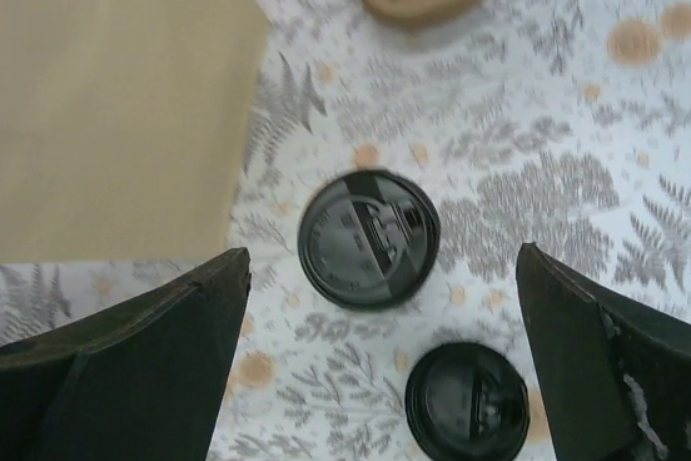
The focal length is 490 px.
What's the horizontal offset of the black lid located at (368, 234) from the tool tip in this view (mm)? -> It comes to 10 mm left.
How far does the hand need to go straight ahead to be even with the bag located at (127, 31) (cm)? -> Roughly 14.8 cm.
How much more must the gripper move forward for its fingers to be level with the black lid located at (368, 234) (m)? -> The black lid located at (368, 234): 0.094 m.
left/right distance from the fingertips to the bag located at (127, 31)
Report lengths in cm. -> Roughly 13.6 cm left for the bag located at (127, 31).
